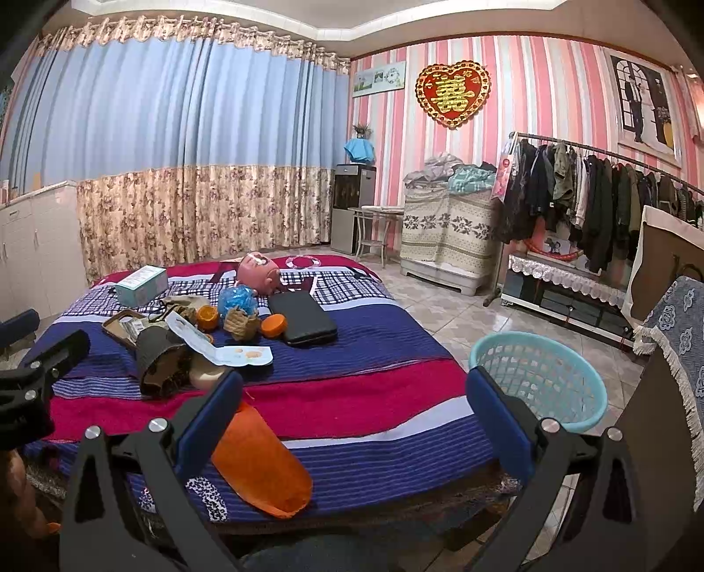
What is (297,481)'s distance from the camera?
170 mm

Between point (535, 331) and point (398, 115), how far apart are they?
252.2 cm

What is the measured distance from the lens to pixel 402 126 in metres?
2.537

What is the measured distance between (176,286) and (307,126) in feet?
9.141

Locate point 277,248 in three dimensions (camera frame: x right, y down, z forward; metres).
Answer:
(-0.846, -0.455, 2.949)

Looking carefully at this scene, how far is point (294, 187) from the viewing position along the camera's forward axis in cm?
281.0

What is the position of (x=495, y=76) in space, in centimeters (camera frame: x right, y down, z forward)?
(133.3, -198.6, 168.4)

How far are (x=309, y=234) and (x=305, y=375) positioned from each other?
296.9 centimetres

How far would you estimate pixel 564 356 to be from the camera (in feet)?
1.235

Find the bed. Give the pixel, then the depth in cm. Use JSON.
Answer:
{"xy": [374, 352], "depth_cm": 36.3}

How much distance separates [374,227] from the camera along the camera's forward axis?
293.9 centimetres

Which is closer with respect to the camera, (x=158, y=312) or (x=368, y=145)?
(x=158, y=312)

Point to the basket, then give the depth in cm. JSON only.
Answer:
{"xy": [539, 374], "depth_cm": 41.8}

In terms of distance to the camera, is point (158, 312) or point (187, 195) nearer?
point (158, 312)

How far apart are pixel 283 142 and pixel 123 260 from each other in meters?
1.988

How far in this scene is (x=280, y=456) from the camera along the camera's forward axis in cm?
17.7

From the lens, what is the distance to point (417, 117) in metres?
2.387

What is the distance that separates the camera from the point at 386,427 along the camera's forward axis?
24.8 cm
